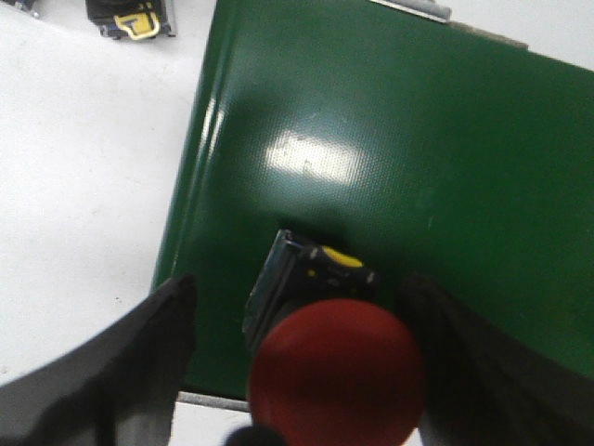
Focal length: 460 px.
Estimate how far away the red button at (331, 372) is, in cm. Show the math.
Physical span ≈ 3.7 cm
Edge pixels: (251, 372), (423, 372)
Span in the image = 423 - 251 = 172 px
Depth = focal length * physical span / span in the image = 460 * 3.7 / 172 = 9.9 cm
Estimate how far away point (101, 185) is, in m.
0.225
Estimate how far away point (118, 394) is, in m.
0.070
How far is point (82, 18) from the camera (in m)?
0.213
